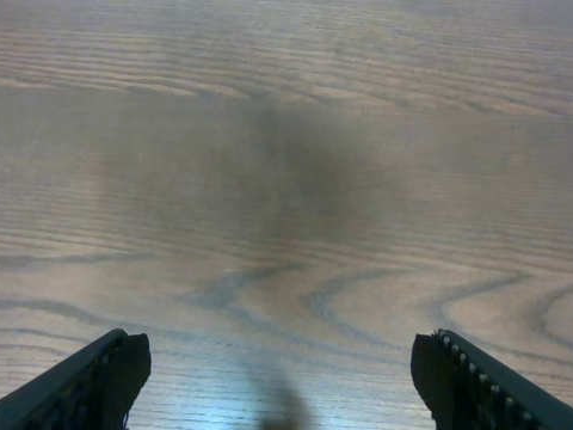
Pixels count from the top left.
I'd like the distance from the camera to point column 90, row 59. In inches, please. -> About 17.4 in
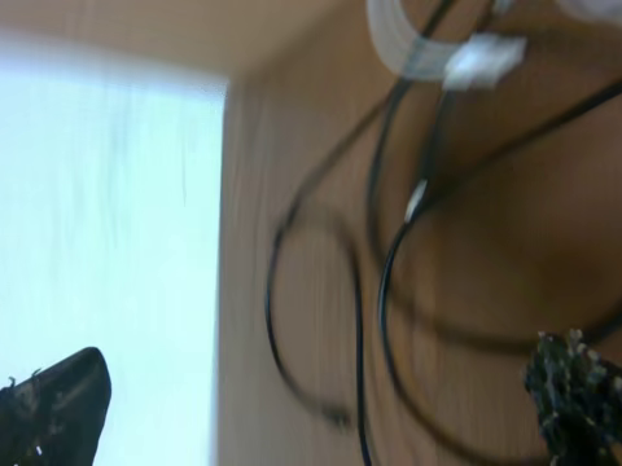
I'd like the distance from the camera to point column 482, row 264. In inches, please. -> About 8.6 in
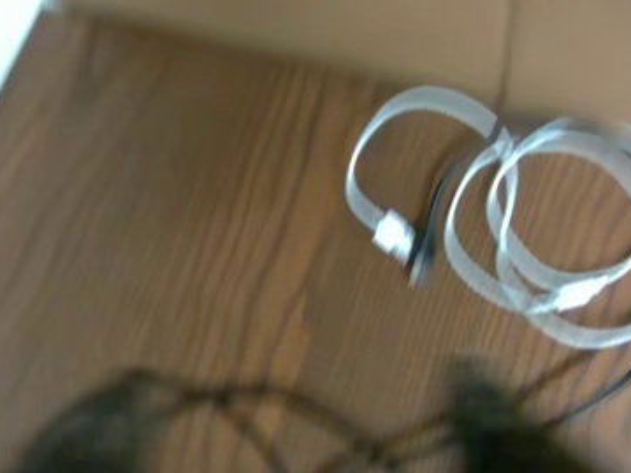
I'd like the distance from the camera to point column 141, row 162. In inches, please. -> About 16.8 in
